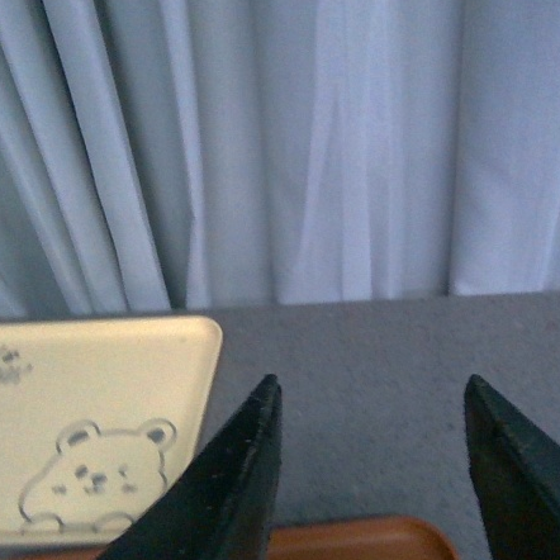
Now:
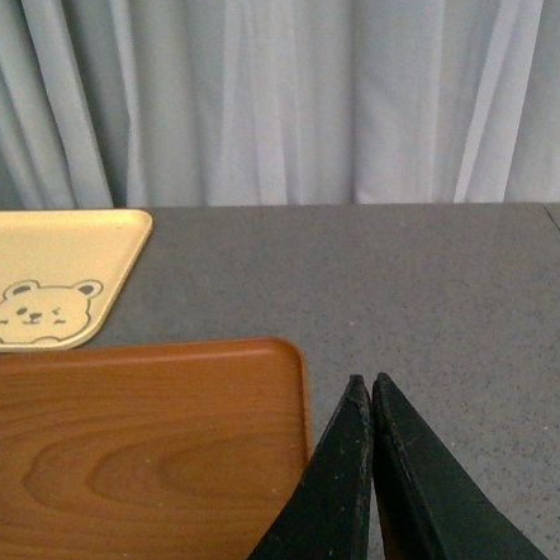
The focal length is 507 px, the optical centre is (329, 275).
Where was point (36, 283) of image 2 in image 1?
[94, 426]
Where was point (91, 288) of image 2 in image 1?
[162, 433]
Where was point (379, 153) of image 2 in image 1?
[486, 242]
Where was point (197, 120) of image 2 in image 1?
[270, 212]
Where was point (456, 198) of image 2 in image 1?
out of view
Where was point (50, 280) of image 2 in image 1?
[110, 421]
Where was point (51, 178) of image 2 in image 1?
[102, 282]
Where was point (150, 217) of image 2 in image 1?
[218, 327]
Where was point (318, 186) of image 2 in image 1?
[407, 276]
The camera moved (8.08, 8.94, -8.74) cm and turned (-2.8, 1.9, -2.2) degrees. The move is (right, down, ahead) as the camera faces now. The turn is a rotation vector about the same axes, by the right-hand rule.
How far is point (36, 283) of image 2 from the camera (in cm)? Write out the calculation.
Same point in image 1: (94, 426)
Lens distortion: small
With the camera's turn undone = (94, 426) rotated by (2.8, -1.9, 2.2) degrees = (71, 392)
Parallax in y = 392 - 283 = 109 px
Pixels from centre = 392 - 275 = 117 px
Depth = (focal length * move down - pixels from centre * move ahead) / parallax = (507 * 8.94 - 117 * (-8.74)) / 109 = (4532.58 - (-1022.58)) / 109 = 5555.16 / 109 = 51.0 cm
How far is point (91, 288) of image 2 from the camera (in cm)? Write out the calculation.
Same point in image 1: (162, 433)
Lens distortion: small
With the camera's turn undone = (162, 433) rotated by (2.8, -1.9, 2.2) degrees = (140, 401)
Parallax in y = 401 - 288 = 113 px
Pixels from centre = 401 - 275 = 126 px
Depth = (focal length * move down - pixels from centre * move ahead) / parallax = (507 * 8.94 - 126 * (-8.74)) / 113 = (4532.58 - (-1101.24)) / 113 = 5633.82 / 113 = 49.9 cm
